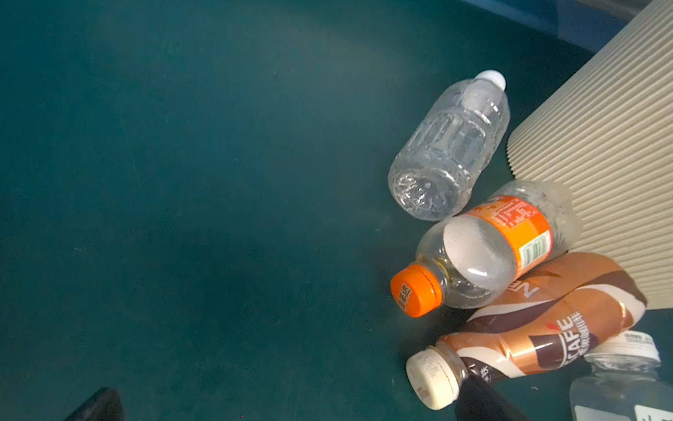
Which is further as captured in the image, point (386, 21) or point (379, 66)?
point (386, 21)

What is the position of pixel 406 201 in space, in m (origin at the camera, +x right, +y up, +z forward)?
(0.054, 0.007, 0.282)

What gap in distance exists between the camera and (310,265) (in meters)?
0.250

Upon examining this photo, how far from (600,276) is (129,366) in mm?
314

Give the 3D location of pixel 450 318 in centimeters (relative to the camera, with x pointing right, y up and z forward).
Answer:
(8.5, -7.8, 27.6)

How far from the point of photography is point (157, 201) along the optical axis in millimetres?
226

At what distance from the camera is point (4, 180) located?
0.194m

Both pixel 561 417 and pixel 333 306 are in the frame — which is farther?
pixel 561 417

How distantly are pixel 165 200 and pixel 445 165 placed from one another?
204 millimetres

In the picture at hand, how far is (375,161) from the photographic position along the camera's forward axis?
0.307 meters

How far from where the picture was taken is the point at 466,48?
0.413 m

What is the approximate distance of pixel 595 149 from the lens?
29.0 cm

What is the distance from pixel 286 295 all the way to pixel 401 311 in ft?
0.291

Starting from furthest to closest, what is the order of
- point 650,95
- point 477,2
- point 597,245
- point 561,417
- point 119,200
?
point 477,2
point 597,245
point 561,417
point 650,95
point 119,200

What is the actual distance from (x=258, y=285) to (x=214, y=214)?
0.059 meters

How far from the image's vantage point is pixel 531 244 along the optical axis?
0.253 m

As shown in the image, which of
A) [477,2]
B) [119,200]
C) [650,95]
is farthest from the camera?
[477,2]

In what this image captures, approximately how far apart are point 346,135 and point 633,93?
0.199 metres

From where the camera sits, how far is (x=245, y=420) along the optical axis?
0.200 m

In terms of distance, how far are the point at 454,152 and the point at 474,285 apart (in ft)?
0.286

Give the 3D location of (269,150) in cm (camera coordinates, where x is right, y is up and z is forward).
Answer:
(-5.9, 4.7, 27.3)

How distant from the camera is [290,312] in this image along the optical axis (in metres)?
0.233

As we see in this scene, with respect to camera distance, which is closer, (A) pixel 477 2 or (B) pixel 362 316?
(B) pixel 362 316
